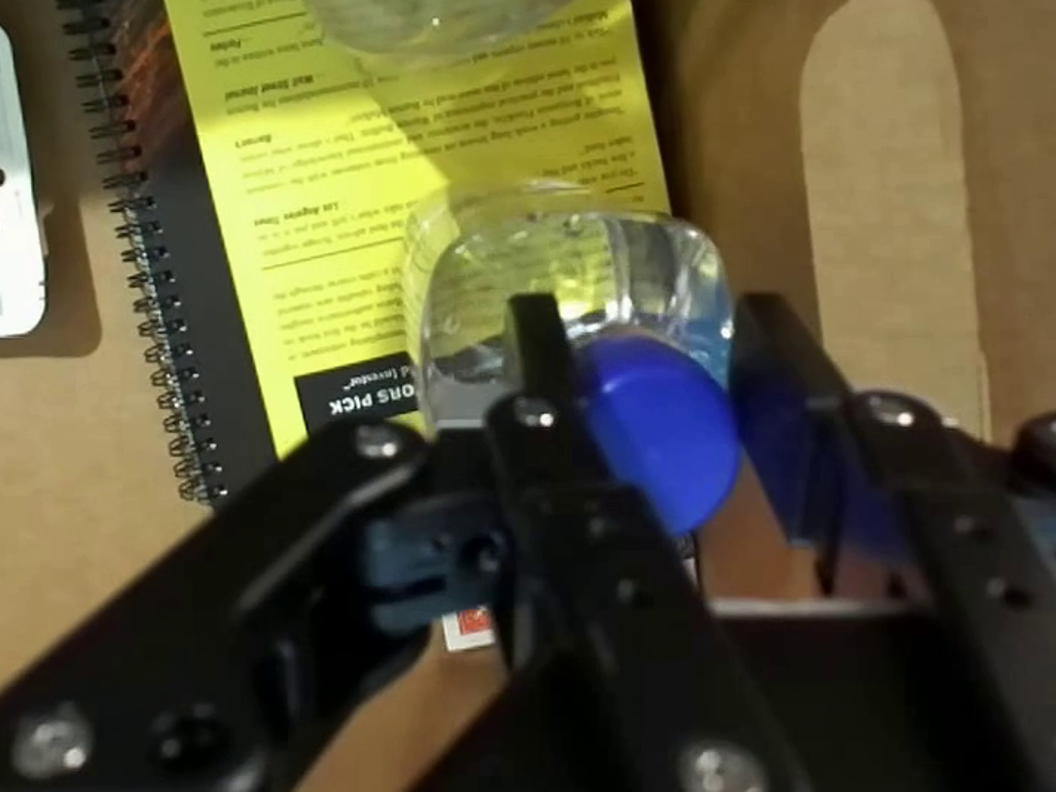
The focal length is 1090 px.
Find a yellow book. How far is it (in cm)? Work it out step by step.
Location: (331, 141)
Edges: (197, 146), (638, 61)
Size in pixels = √((638 - 197)² + (146 - 61)²) = 449 px
True size ≈ 13.7 cm
Depth = focal length × true size / size in pixels = 1090 × 13.7 / 449 = 33.3 cm
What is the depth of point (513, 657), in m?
0.113
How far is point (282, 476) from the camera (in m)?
0.115
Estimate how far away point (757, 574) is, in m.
0.321
